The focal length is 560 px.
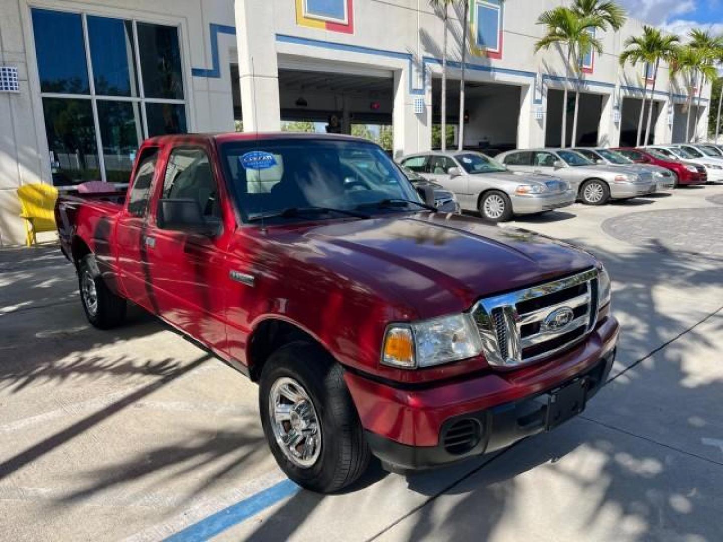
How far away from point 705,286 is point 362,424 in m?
5.87

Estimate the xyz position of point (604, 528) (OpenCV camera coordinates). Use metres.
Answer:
(1.13, 1.20, 2.62)

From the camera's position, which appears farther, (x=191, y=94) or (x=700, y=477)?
(x=191, y=94)

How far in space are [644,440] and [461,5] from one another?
18543 mm

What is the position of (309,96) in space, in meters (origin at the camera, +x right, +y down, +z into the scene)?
(-2.75, -9.26, 29.77)

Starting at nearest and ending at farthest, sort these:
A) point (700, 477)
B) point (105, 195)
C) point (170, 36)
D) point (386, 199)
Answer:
point (700, 477) → point (386, 199) → point (105, 195) → point (170, 36)

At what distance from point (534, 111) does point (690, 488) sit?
21.9 meters

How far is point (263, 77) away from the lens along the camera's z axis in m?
14.6

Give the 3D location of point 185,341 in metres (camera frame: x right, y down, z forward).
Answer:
(-1.64, 0.65, 5.24)

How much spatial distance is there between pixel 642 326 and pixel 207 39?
38.2 ft

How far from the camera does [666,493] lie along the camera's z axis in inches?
113

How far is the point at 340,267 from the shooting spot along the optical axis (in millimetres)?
2656

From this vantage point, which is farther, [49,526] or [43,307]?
[43,307]

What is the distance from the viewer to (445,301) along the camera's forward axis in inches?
94.8

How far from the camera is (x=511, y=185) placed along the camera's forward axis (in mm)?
11953

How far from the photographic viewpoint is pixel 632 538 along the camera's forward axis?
2549 millimetres

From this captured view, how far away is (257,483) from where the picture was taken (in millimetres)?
3055

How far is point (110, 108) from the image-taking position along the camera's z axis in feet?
41.0

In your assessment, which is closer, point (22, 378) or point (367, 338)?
point (367, 338)

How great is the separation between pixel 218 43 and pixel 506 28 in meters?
12.1

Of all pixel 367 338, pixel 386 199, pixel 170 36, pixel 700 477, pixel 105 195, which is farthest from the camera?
pixel 170 36

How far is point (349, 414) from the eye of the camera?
258 cm

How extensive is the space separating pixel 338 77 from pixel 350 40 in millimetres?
6963
